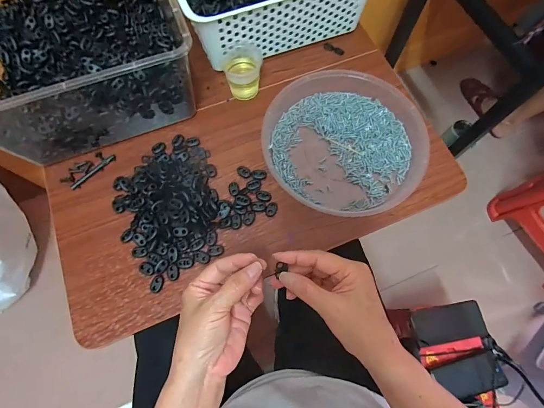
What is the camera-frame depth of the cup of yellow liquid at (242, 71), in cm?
48.7
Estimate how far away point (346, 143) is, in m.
0.441
